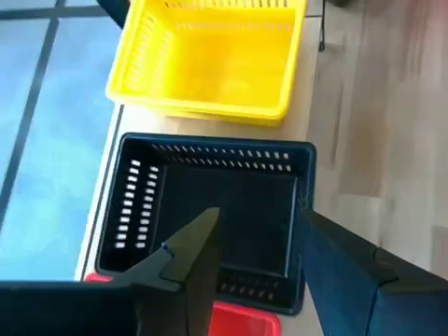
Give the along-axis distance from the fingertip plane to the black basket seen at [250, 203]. About 17.4 cm.
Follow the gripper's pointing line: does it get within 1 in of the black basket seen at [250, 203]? No.
